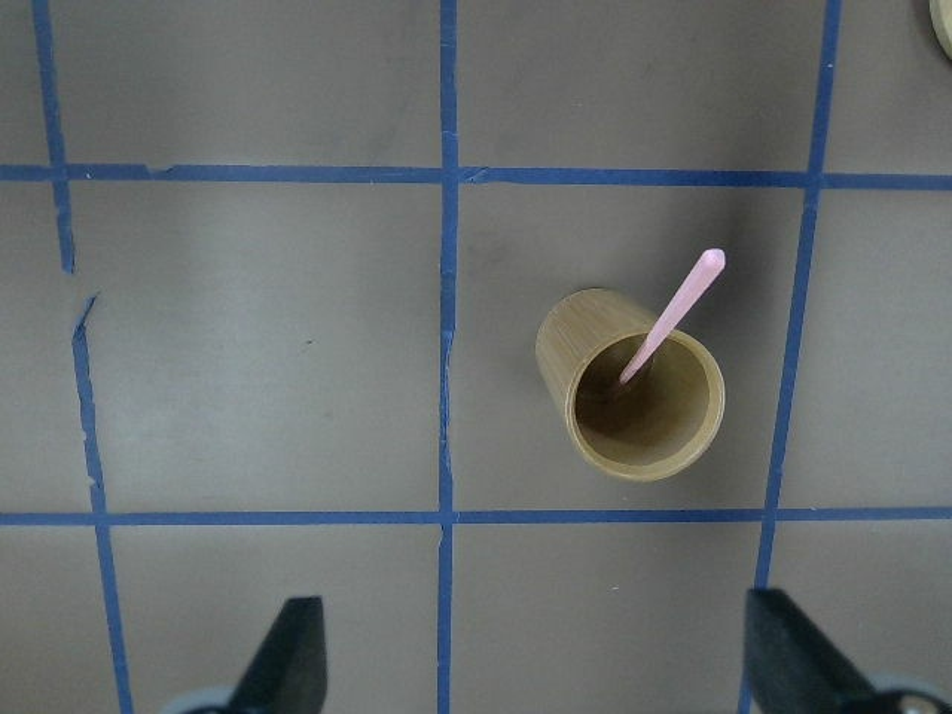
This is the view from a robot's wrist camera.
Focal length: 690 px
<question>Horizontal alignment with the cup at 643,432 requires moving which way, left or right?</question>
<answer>I'd say right.</answer>
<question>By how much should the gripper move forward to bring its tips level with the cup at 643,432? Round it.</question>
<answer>About 24 centimetres.</answer>
